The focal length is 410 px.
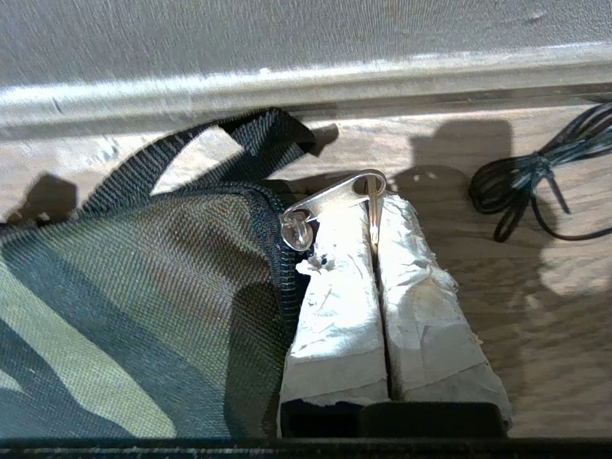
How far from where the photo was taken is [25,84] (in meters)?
0.23

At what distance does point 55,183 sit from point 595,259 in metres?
0.42

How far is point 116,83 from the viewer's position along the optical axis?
0.726ft

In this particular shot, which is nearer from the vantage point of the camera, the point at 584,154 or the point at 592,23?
the point at 592,23

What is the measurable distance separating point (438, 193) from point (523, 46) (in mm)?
117

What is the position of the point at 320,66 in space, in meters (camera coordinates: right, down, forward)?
(0.007, -0.080, 0.200)

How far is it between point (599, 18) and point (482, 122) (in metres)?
0.12

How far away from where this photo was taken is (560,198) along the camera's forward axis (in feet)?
0.86

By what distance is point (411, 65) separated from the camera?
0.20m

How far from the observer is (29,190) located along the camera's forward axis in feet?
1.18

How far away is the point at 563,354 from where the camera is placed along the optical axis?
10.78 inches

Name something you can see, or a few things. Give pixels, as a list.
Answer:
- coiled black cable (536, 172)
- bag (83, 286)

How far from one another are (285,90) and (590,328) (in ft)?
0.85

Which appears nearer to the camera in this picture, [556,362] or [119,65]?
[119,65]

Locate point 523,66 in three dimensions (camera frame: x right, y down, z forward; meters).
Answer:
(0.110, -0.083, 0.200)

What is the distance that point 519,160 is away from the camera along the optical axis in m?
0.26

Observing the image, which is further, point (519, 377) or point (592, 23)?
point (519, 377)

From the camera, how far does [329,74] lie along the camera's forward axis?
0.21m
